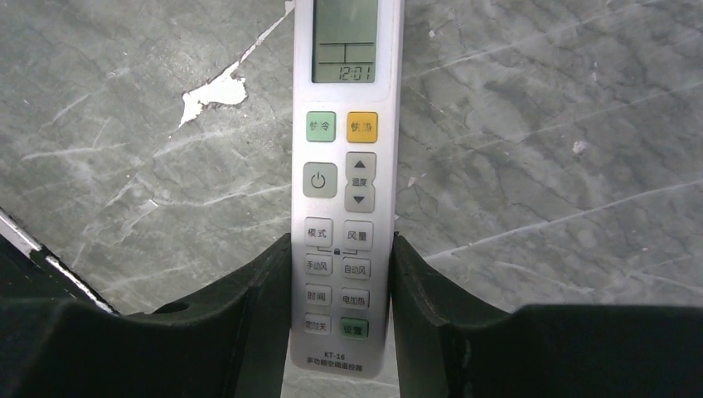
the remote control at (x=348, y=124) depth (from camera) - 117 mm.
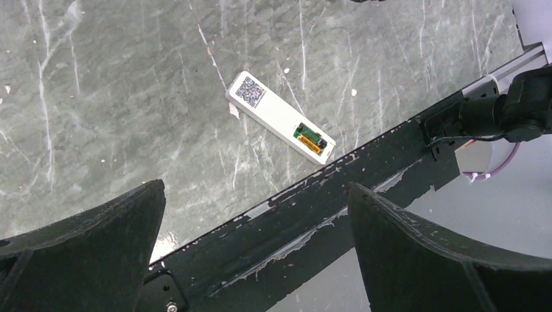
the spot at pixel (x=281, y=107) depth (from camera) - 371 mm.
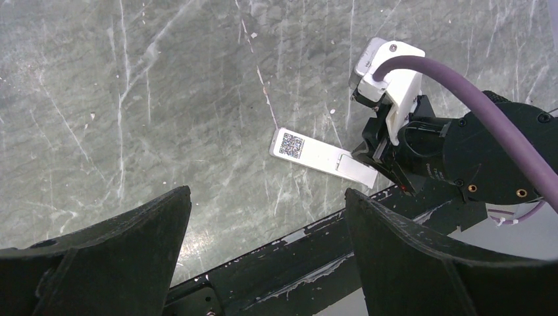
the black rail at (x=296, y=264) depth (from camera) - 378 mm.
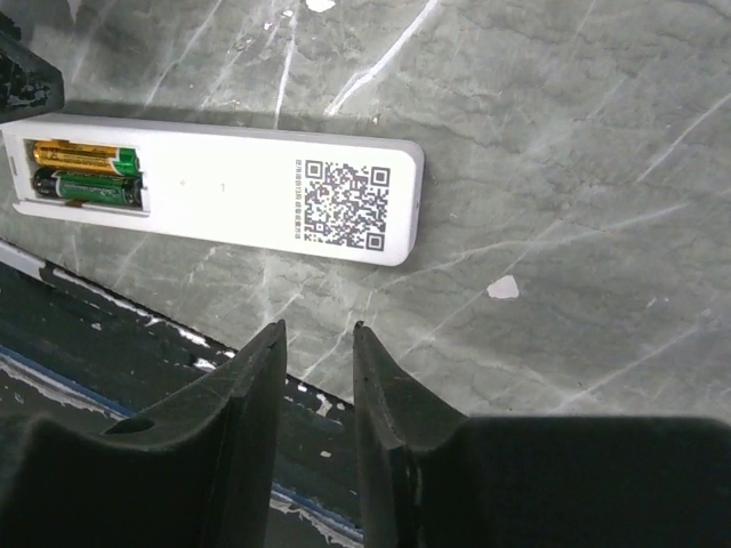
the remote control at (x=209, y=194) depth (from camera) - 155 mm.
